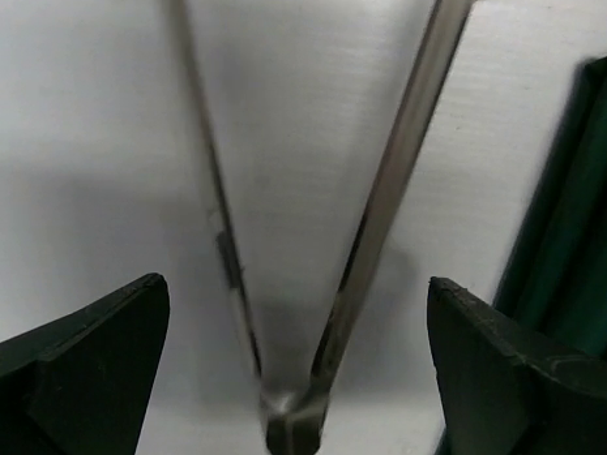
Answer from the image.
If I'm looking through this camera, how far away is the spot at pixel (315, 303)?
A) 161 mm
B) 521 mm
C) 290 mm
Answer: A) 161 mm
Say the depth of the spot at pixel (504, 214).
A) 150 mm
B) 69 mm
C) 32 mm
D) 324 mm
Answer: A) 150 mm
Camera-to-spot at pixel (39, 264) range?
A) 152 mm
B) 242 mm
Answer: A) 152 mm
Which of these is closer to the viewer: the spot at pixel (576, 180) or the spot at pixel (204, 355)?
A) the spot at pixel (204, 355)
B) the spot at pixel (576, 180)
Answer: B) the spot at pixel (576, 180)
Give me the depth of the spot at pixel (385, 329).
A) 167 mm
B) 79 mm
Answer: A) 167 mm
Measure how far the spot at pixel (315, 303) and the spot at pixel (39, 264) are from each other.
A) 83 mm
B) 45 mm
Answer: A) 83 mm
camera to the spot at pixel (368, 138) distance pls
A) 138 mm
B) 74 mm
C) 260 mm
D) 489 mm
Answer: A) 138 mm
How far from the spot at pixel (504, 214) is the spot at pixel (368, 138)?
A) 22 mm
B) 48 mm
C) 5 mm
D) 10 mm
Answer: B) 48 mm
